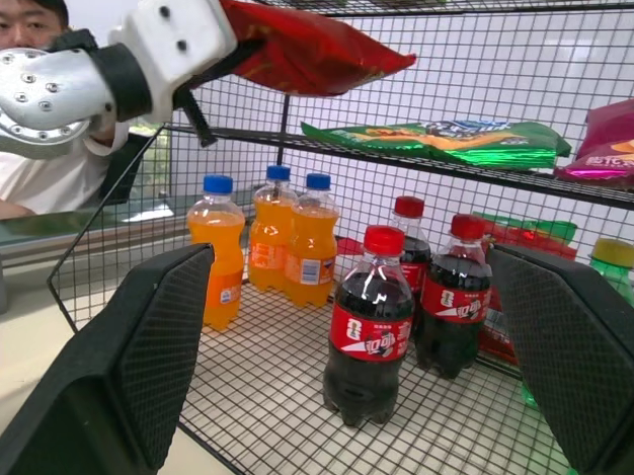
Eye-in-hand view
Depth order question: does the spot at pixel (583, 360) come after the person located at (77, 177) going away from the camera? No.
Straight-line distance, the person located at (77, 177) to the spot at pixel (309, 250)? 717 mm.
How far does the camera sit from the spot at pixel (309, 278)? 486 mm.
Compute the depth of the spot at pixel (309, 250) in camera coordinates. 478 mm.
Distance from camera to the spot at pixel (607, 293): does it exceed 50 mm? Yes.
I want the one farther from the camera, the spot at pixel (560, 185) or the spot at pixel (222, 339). The spot at pixel (222, 339).
